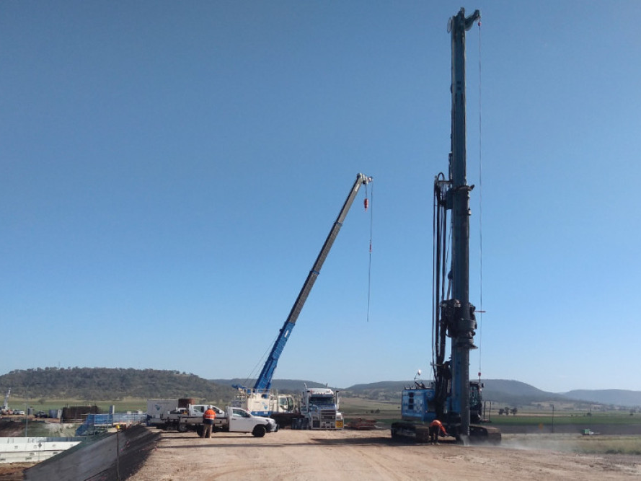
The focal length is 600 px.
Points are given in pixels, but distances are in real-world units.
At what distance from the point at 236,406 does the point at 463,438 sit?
66.1 ft

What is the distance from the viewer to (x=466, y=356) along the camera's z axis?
30.9 metres

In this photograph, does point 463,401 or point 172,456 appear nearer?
point 172,456

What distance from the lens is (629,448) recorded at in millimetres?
34402

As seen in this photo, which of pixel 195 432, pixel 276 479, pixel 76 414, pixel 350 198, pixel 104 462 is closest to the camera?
pixel 276 479

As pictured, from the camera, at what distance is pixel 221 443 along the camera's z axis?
2800 centimetres

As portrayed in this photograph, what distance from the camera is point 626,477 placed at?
19523 millimetres

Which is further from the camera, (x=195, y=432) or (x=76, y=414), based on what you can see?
(x=76, y=414)

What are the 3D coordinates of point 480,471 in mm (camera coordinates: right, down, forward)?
(5428, 7818, 20174)

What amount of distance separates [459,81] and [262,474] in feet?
81.5

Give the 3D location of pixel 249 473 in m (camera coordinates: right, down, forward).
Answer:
(-2.28, 7.46, 19.11)

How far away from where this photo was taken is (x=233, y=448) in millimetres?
25913

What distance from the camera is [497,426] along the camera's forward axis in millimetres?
72321

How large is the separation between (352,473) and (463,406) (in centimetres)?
1308

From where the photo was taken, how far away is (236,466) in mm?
20392

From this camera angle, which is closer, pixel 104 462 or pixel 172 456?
pixel 172 456

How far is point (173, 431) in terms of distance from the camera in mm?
35926

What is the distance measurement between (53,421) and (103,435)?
23.4 m

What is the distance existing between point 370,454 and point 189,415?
13.2 m

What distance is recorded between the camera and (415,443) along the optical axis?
29.9 metres

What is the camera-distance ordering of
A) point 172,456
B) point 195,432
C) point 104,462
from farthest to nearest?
point 195,432 > point 104,462 > point 172,456

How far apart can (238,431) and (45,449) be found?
18.6 metres

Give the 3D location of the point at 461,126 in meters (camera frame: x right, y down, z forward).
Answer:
(7.97, -6.46, 33.74)
